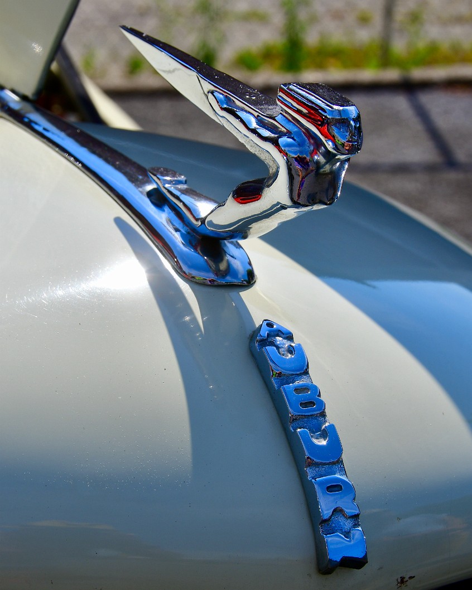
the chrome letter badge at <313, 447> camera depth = 56.7cm
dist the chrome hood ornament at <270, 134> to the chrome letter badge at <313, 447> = 15.7cm
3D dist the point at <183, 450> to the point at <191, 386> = 3.6cm
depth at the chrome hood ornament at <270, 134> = 54.7cm
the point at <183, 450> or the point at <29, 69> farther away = The point at <29, 69>
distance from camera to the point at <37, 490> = 53.5cm
